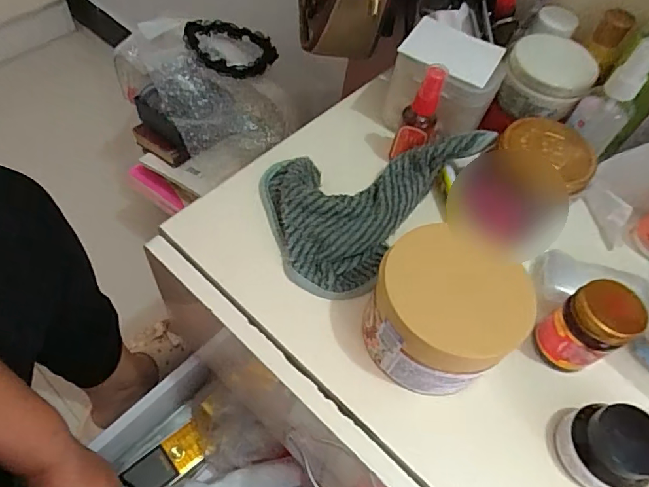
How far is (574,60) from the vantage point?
0.43m

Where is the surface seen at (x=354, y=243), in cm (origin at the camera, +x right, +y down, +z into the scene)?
(2.3, 0.0, 37.8)

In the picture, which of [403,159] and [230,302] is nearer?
[230,302]

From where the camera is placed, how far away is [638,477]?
0.974ft

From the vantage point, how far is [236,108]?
63.6 centimetres

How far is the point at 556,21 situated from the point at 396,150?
7.29 inches

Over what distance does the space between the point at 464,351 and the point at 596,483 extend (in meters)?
0.13

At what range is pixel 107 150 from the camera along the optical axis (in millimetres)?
961

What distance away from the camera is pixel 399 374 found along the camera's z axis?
328 mm

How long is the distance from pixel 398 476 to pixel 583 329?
0.15 meters

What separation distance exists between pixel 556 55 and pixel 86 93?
91.4 cm

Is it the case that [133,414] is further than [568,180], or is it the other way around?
[133,414]

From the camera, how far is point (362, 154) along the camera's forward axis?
1.480ft

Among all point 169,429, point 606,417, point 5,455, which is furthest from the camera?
point 169,429

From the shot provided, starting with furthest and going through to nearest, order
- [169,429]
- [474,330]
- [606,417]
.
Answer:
[169,429], [606,417], [474,330]

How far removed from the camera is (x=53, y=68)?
102.3 centimetres

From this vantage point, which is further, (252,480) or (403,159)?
(252,480)

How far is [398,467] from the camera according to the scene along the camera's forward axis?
31.8 centimetres

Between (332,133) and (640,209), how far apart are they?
28.1cm

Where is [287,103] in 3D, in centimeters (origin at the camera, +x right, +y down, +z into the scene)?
(-5.2, -19.3, 66.1)

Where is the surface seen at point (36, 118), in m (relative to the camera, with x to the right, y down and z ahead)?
(-0.619, -0.269, 0.992)

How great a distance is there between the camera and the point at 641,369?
371 millimetres

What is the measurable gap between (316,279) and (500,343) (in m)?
0.14
